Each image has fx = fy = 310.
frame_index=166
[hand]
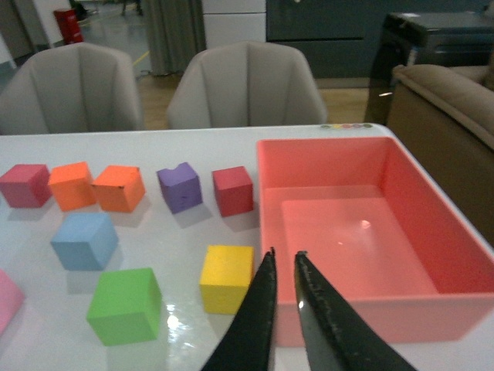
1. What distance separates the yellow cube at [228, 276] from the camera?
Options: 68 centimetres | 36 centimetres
36 centimetres
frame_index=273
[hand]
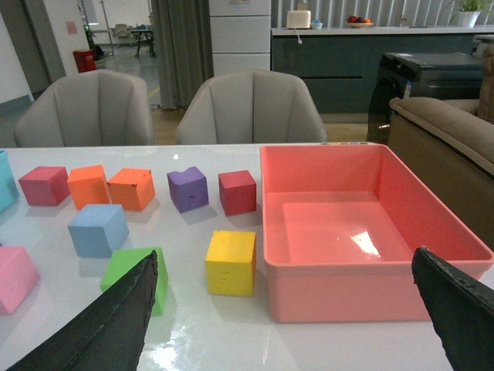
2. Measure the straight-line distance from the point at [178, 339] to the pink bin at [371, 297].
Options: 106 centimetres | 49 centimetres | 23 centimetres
23 centimetres
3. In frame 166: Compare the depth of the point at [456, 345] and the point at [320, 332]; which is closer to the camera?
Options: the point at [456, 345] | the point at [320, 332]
the point at [320, 332]
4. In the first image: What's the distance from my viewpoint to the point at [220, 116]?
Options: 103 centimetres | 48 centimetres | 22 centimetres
103 centimetres
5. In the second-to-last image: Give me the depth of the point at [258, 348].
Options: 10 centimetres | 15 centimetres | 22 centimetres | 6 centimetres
6 centimetres
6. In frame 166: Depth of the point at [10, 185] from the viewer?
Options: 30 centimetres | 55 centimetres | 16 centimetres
55 centimetres
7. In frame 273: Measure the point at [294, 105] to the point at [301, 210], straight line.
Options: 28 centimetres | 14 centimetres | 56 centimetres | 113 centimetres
56 centimetres
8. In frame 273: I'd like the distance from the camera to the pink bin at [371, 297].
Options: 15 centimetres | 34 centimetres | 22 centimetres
34 centimetres
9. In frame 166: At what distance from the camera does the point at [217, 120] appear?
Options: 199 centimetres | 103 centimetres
103 centimetres
